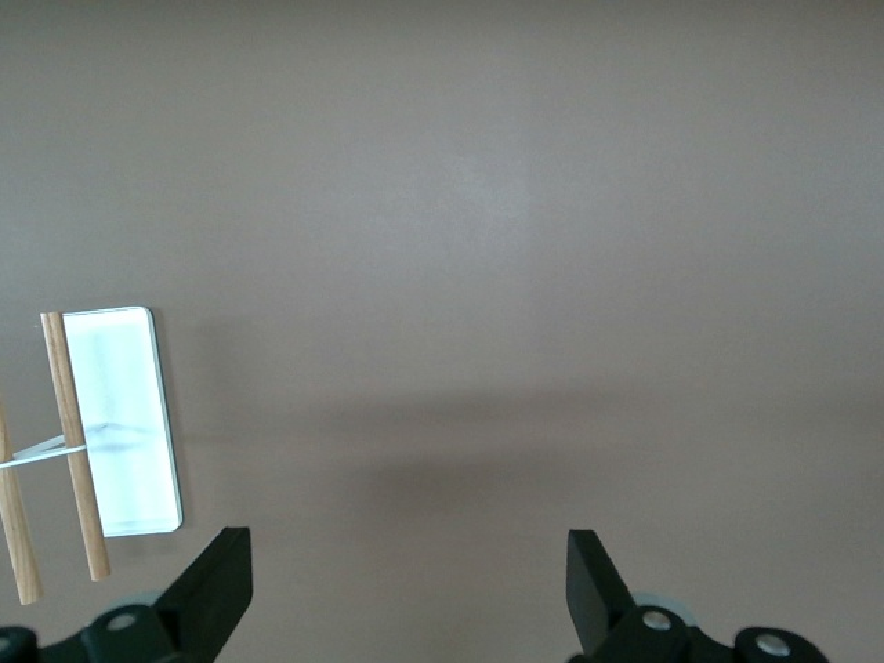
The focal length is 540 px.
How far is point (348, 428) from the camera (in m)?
0.556
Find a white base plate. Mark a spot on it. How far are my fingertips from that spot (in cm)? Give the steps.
Where the fingertips would meet: pixel (412, 539), depth ≈ 16.4 cm
White base plate: pixel (112, 341), depth ≈ 54.8 cm
Ahead = object depth − fingertip depth = 54.8 − 16.4 = 38.4 cm
Right of the fingertips ≈ -33.4 cm
Down from the fingertips ≈ -5.8 cm
Distance = √(ahead² + right² + down²) = √(38.4² + (-33.4)² + (-5.8)²) = 51.2 cm
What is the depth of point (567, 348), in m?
0.541
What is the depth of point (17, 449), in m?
0.569
